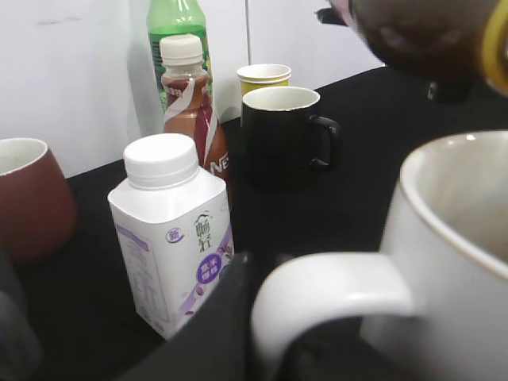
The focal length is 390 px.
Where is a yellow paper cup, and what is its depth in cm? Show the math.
Location: (263, 77)
Edge pixels: (240, 81), (290, 70)
Size in the image = sqrt((290 - 240)^2 + (81 - 70)^2) = 51 px
True size ≈ 7.0 cm
Distance from the camera = focal length * true size / size in the image = 390 * 7.0 / 51 = 53.5 cm
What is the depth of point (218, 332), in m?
0.068
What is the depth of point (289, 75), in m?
0.506
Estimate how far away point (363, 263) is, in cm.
7.8
